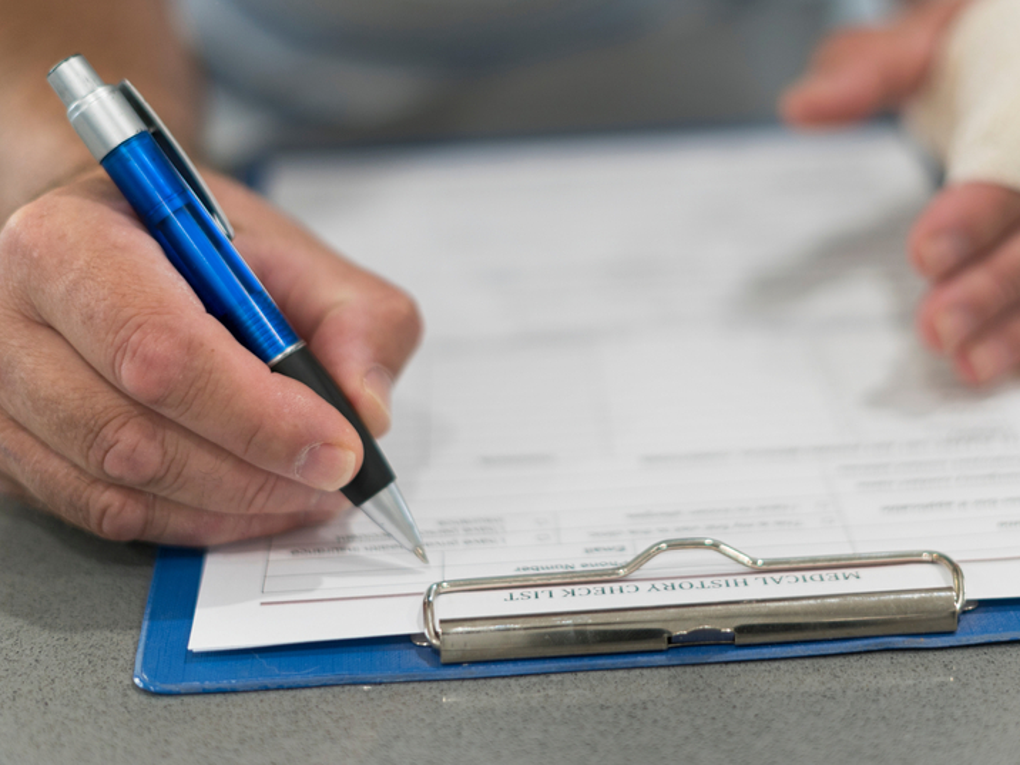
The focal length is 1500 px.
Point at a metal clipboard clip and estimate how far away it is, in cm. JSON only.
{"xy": [694, 618], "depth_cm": 31.8}
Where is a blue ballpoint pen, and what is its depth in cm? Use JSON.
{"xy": [214, 259], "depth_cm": 32.8}
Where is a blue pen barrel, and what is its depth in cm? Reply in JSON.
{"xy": [198, 247], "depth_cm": 32.8}
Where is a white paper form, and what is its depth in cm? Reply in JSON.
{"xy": [675, 393], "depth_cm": 39.3}
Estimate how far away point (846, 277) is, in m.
0.45
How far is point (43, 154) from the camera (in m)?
0.40
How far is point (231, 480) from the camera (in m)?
0.33
